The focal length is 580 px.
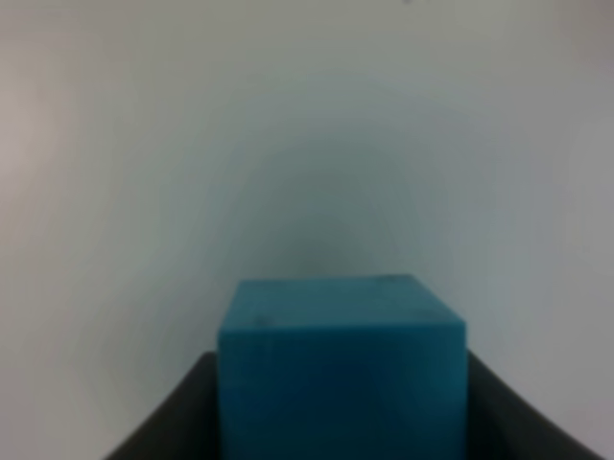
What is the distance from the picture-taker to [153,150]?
0.818 feet

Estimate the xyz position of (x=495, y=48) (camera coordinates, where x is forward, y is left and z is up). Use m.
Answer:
(0.294, -0.096, 0.094)

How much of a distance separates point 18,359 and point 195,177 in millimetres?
105

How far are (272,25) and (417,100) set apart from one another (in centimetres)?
7.9

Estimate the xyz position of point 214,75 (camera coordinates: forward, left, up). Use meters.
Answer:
(0.254, 0.039, 0.069)

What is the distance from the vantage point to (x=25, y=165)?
0.23m

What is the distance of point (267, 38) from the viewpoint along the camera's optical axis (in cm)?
25.9

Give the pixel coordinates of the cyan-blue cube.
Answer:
[342, 364]

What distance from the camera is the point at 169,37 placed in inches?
9.71

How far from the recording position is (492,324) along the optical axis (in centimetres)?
31.2

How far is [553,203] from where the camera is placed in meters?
0.32

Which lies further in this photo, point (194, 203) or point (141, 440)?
point (194, 203)

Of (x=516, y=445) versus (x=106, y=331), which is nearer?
(x=516, y=445)

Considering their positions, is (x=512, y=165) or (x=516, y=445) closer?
(x=516, y=445)

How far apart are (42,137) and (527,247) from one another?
0.24 m

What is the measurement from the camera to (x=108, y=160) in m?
0.24

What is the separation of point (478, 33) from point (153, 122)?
0.542 ft

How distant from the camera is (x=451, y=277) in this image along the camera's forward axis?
30.1 centimetres
